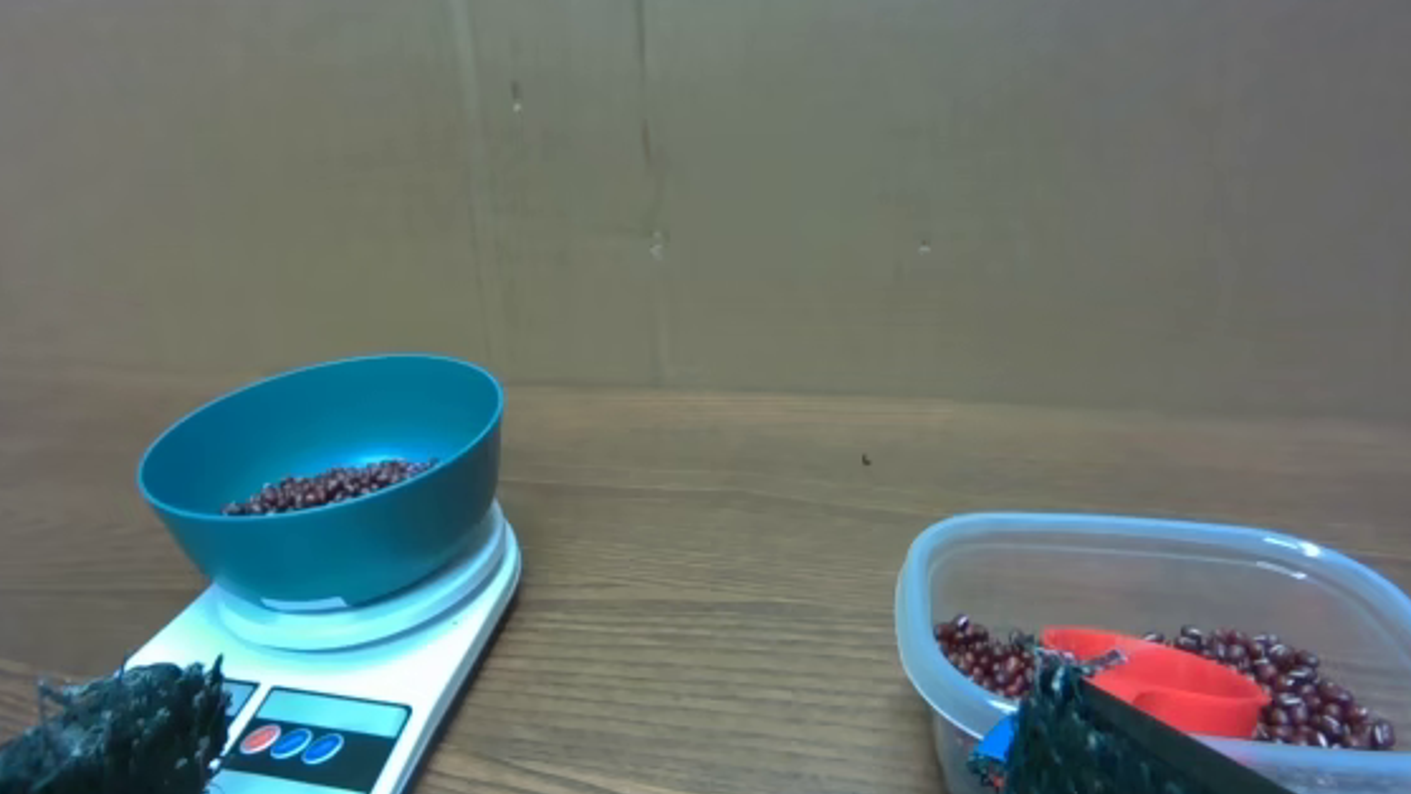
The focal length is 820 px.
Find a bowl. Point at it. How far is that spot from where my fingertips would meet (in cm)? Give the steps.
Where the fingertips would meet: pixel (621, 710), depth ≈ 9.5 cm
Bowl: pixel (385, 408), depth ≈ 46.3 cm
Ahead = object depth - fingertip depth = 46.3 - 9.5 = 36.8 cm
Right of the fingertips ≈ -13.4 cm
Down from the fingertips ≈ -3.5 cm
Total distance = √(ahead² + right² + down²) = √(36.8² + (-13.4)² + (-3.5)²) = 39.3 cm
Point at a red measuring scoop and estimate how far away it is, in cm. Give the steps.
Location: (1189, 691)
Opposite edges: (1060, 627), (1254, 724)
Apparent span = √((1254 - 1060)² + (724 - 627)²) = 217 px
Actual span ≈ 6.9 cm
Distance from the camera = focal length · actual span / apparent span = 820 · 6.9 / 217 = 26.1 cm
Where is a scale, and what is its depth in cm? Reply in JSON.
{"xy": [345, 676], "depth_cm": 34.5}
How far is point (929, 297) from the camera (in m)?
0.570
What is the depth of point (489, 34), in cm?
58.6
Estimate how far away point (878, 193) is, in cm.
55.3
